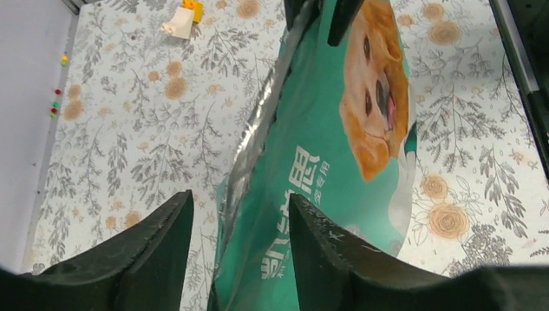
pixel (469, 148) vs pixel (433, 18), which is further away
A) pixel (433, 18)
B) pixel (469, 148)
A) pixel (433, 18)
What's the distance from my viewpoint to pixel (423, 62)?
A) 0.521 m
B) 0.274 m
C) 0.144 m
A) 0.521 m
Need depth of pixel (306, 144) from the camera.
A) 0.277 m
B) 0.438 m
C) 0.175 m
C) 0.175 m
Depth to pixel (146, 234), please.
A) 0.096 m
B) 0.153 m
A) 0.096 m
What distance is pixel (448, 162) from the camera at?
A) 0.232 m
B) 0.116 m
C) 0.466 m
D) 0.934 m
C) 0.466 m
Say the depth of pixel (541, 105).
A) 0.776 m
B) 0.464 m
B) 0.464 m
